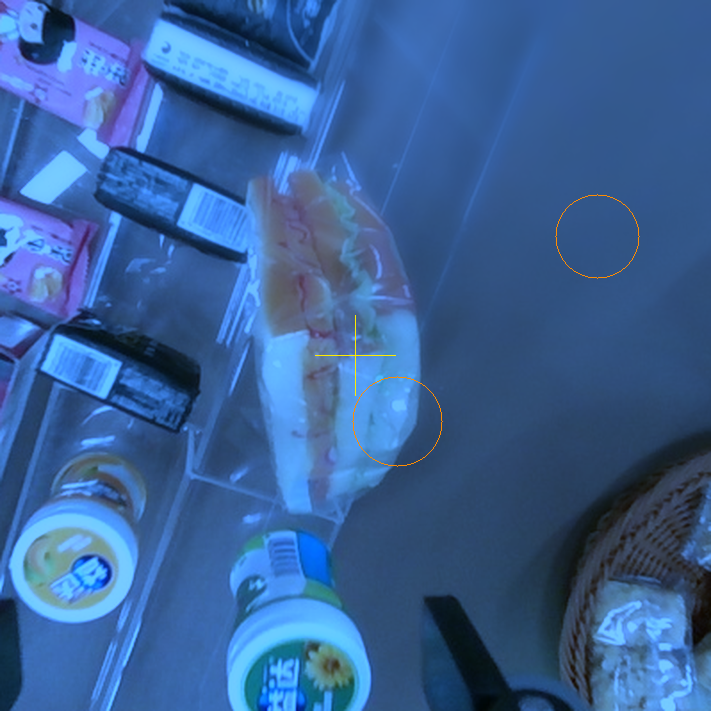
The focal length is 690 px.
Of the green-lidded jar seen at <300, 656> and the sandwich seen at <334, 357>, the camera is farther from the green-lidded jar.
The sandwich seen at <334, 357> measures 4.9 centimeters across.
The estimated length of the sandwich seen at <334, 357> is 14.0 centimeters.
